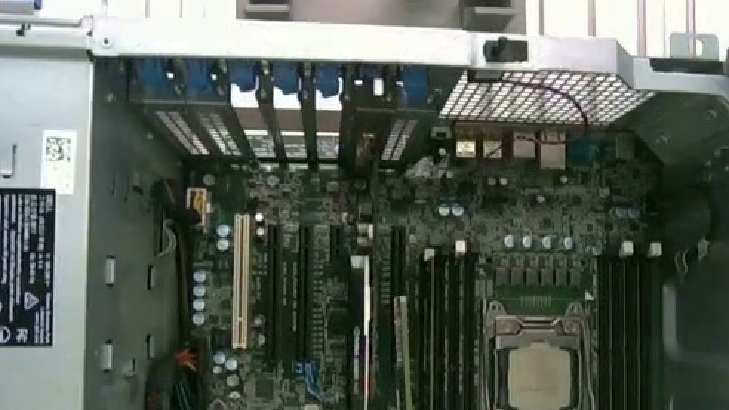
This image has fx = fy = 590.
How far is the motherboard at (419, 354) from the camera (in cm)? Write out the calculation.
Actual size: about 30.0 cm
Opposite edges: (211, 357), (653, 351)
Size in pixels = sqrt((653 - 211)^2 + (357 - 351)^2) = 442 px
Distance from the camera = focal length * actual size / size in pixels = 590 * 30.0 / 442 = 40.0 cm
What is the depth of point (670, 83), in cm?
27.4
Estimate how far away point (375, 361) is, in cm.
38.9
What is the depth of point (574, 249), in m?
0.406
